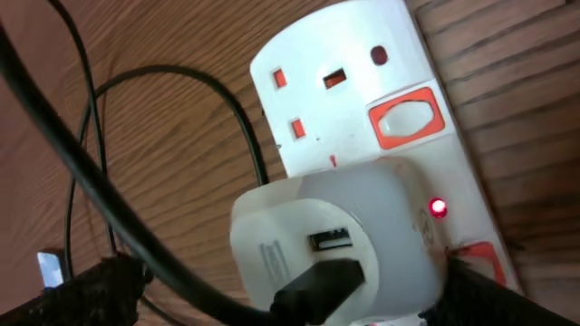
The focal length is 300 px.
Relative to the end effector, the white adapter near (335, 225) falls on the right.
Along the tool axis, the small red lamp near (439, 207) sits beyond the tool tip by 1.0 centimeters.
Measured against the claw, the small red lamp near (439, 207) lies right.
Measured at the fingertips, my distance to the orange-red switch near (405, 115) is 6.4 centimeters.
